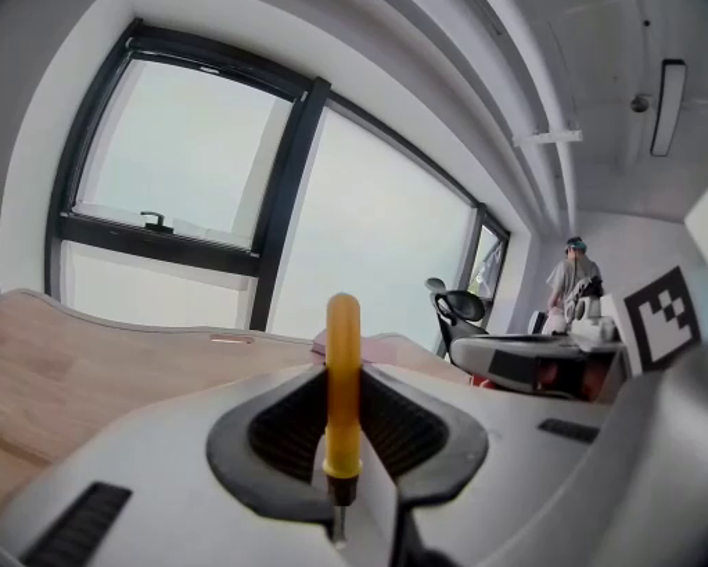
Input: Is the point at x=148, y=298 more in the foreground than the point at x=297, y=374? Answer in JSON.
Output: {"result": false}
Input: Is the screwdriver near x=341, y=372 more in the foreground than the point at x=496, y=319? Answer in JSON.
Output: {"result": true}
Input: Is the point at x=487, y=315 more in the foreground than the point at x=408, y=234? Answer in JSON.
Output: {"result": false}
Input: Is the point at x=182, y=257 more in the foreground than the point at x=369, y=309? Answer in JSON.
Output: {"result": true}
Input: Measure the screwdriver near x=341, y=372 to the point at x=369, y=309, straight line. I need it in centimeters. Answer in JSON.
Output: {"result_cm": 122.2}
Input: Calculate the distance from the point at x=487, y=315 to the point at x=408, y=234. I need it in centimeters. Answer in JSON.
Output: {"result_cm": 178.2}
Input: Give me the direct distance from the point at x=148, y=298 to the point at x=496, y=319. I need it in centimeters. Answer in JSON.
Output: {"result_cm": 302.4}
